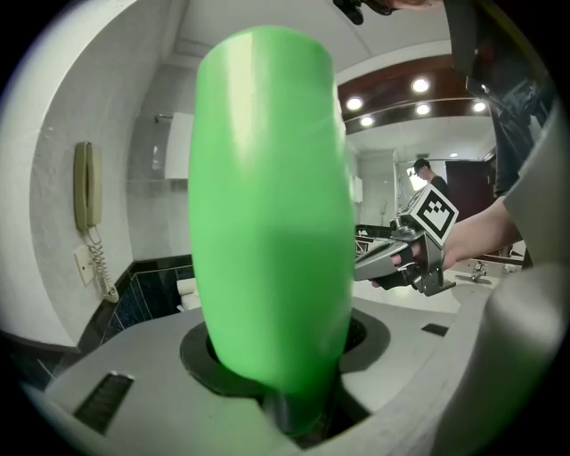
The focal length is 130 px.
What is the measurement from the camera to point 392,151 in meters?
1.85

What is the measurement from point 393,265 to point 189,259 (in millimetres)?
858

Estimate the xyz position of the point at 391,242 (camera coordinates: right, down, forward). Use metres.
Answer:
(0.186, 0.034, 0.192)

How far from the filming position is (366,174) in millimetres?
2231

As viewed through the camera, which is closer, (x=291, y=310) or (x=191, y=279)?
(x=291, y=310)

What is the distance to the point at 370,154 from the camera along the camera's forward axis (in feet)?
6.98

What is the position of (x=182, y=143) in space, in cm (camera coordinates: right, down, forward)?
(-49.3, -38.8, 50.2)

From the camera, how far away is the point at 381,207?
211.8 cm

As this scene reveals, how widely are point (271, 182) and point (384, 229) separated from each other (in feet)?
9.03

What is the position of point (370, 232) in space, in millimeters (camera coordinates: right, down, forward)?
(1617, 181, 2203)

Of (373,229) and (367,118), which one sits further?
(373,229)

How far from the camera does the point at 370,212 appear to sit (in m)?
2.24

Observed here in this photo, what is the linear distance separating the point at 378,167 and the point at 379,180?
24.0 centimetres

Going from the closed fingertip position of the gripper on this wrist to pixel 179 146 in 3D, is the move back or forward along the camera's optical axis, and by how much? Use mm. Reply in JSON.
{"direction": "forward", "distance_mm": 386}

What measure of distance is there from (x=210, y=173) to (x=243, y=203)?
0.060 feet

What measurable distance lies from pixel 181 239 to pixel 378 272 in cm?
82.6

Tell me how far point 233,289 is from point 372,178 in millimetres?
2854

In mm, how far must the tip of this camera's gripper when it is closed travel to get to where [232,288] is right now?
80

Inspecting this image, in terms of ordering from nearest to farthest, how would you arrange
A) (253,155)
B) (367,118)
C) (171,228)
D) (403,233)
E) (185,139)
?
(253,155) → (403,233) → (185,139) → (171,228) → (367,118)

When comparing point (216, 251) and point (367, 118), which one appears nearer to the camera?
point (216, 251)

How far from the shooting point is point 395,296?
1.418ft

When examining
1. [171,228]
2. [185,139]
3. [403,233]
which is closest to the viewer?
[403,233]

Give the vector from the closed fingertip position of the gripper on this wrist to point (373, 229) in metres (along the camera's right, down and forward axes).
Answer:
(1.658, 0.062, 2.079)

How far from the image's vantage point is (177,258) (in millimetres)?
607

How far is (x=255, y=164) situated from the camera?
1.54 inches

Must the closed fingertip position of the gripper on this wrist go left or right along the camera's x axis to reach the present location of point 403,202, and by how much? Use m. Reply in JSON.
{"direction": "right", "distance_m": 2.319}

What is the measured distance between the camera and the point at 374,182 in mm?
2158
